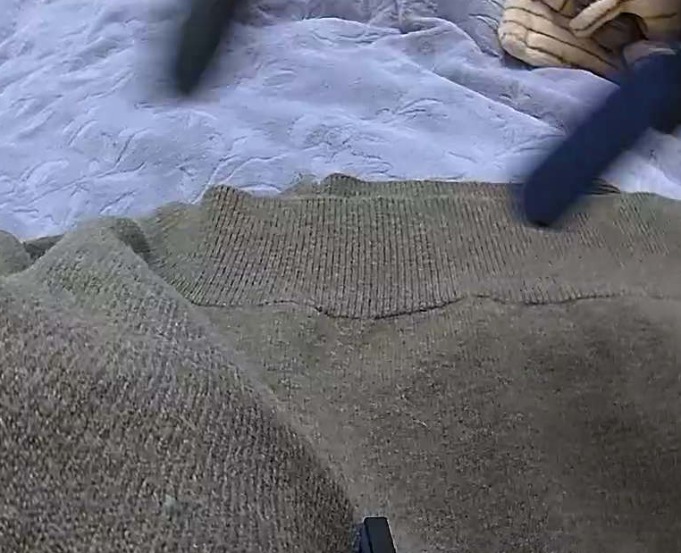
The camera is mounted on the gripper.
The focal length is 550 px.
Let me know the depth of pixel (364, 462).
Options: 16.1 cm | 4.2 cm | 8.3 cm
16.1 cm

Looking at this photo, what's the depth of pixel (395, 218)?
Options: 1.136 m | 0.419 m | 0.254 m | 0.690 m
0.254 m

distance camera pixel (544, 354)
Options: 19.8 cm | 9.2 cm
19.8 cm

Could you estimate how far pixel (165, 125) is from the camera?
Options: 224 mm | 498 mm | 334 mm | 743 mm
334 mm

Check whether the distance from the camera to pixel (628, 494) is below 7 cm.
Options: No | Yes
No

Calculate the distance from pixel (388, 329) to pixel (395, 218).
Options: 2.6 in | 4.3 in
2.6 in

